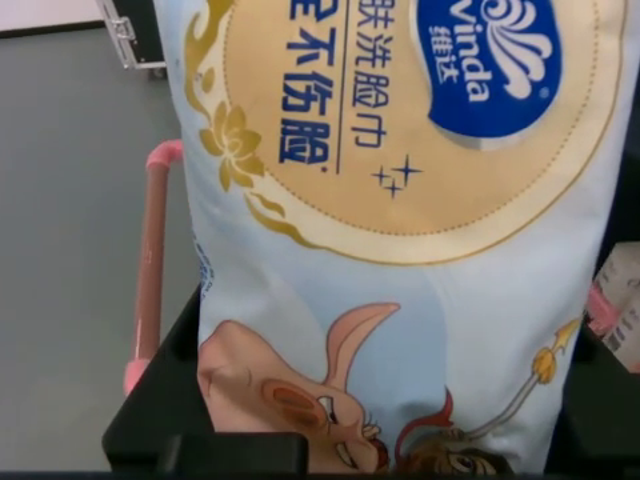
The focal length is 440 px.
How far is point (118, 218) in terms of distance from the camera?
1.871m

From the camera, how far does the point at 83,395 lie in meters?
1.379

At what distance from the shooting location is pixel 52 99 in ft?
8.095

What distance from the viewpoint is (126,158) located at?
2119 millimetres

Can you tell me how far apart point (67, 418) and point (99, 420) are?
12.4 centimetres

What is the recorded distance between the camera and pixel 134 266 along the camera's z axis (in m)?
1.685

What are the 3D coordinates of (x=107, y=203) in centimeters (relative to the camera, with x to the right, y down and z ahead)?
(-91.7, -15.7, 192.9)

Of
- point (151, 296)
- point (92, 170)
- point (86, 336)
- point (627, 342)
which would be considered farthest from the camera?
point (92, 170)

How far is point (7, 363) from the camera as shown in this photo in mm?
1464

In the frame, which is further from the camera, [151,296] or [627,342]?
[627,342]

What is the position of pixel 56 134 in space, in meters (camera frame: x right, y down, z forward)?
(-1.330, -0.534, 2.268)

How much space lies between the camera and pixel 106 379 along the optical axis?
1.408 metres

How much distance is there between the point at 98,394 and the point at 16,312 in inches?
19.36

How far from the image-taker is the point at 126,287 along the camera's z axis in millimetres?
1630

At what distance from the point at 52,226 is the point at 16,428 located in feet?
2.772

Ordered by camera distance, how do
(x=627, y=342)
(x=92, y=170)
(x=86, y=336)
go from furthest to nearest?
1. (x=92, y=170)
2. (x=86, y=336)
3. (x=627, y=342)

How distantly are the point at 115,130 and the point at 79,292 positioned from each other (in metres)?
0.992

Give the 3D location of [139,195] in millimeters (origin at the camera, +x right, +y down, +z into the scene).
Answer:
(-787, -193, 1945)

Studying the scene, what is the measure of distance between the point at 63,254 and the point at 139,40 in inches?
49.23

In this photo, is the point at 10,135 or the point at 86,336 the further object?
the point at 10,135

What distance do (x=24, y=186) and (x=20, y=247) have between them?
0.384 meters

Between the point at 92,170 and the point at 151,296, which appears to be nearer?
the point at 151,296

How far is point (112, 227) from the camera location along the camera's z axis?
1837mm
